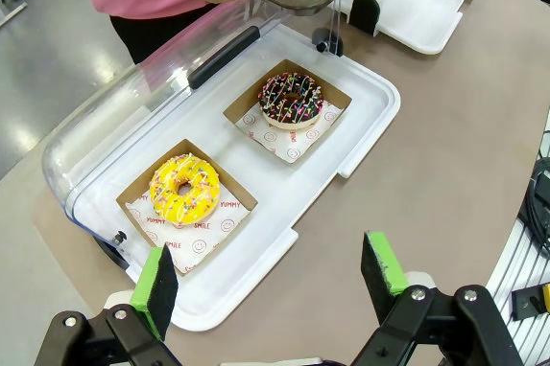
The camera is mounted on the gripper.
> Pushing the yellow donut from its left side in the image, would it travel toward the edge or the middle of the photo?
the middle
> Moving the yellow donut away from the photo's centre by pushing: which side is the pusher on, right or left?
right
